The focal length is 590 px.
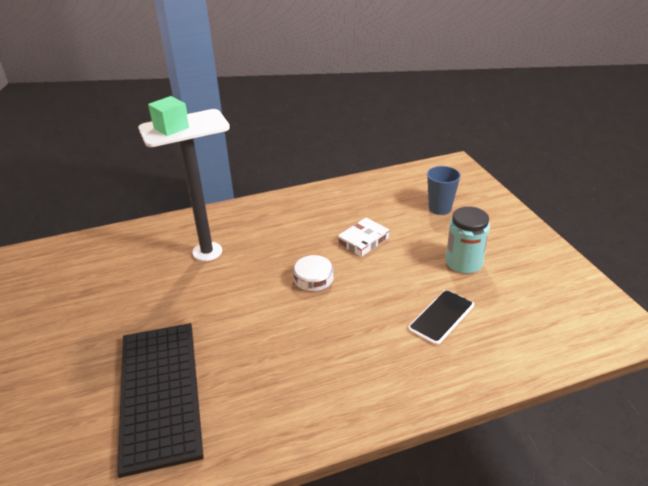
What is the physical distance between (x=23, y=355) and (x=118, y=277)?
9.96 inches

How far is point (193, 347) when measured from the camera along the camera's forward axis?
3.627ft

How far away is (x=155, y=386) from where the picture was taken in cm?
102.9

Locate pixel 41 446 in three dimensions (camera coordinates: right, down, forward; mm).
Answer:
(-458, 331, 959)

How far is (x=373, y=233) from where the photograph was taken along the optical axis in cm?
135.3

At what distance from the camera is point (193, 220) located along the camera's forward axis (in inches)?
57.43

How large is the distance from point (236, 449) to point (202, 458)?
55mm

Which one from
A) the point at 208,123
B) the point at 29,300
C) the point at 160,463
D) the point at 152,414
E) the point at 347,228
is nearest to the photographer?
the point at 160,463

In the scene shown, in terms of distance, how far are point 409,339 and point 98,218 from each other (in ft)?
6.66

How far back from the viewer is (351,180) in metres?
1.59

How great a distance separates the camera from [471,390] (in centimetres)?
102.5

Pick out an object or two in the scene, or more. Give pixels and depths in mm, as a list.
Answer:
- cup (442, 190): 1396 mm
- box (363, 236): 1344 mm
- block (168, 116): 1108 mm
- phone (441, 317): 1158 mm

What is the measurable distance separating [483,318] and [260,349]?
43.9 cm

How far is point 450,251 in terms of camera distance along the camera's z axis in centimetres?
125.8

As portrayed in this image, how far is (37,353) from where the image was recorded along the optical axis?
44.16 inches

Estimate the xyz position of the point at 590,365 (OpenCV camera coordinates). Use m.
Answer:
(0.479, 0.220, 1.062)

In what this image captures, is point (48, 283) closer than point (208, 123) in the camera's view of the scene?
No

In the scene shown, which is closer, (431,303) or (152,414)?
(152,414)
